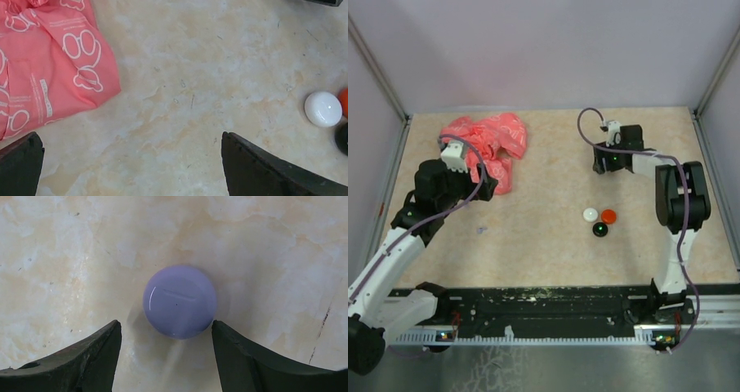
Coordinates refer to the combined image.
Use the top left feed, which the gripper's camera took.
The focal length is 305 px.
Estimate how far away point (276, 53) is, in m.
0.428
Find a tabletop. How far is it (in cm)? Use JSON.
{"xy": [189, 70], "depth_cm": 39.5}
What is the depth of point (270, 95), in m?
0.408
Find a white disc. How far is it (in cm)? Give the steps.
Location: (321, 108)
Edges: (304, 109), (342, 109)
Size in pixels = 342 − 304 = 38 px
True size ≈ 4.9 cm
Depth = focal length × true size / size in pixels = 305 × 4.9 / 38 = 39.3 cm
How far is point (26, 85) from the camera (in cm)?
28.4
